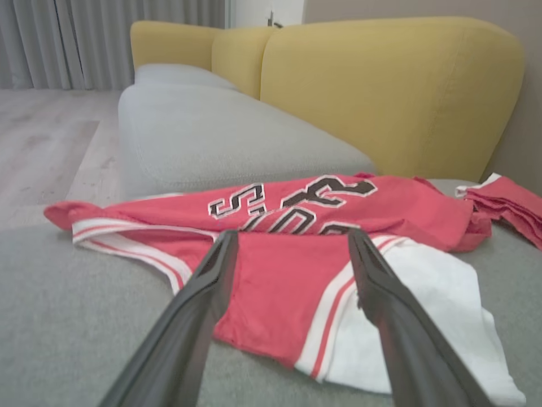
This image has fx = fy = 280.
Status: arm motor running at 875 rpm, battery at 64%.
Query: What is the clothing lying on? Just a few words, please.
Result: A grey sofa
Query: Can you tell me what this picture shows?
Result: A red and white piece of clothing with black lettering lies crumpled on a grey cushioned surface, with two dark gripper fingers in front of it and a yellow backrest behind.
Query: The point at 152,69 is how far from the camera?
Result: 1.923 m
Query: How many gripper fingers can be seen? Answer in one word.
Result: Two
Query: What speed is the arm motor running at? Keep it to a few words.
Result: 875 rpm
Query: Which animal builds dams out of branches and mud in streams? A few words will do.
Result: The beaver
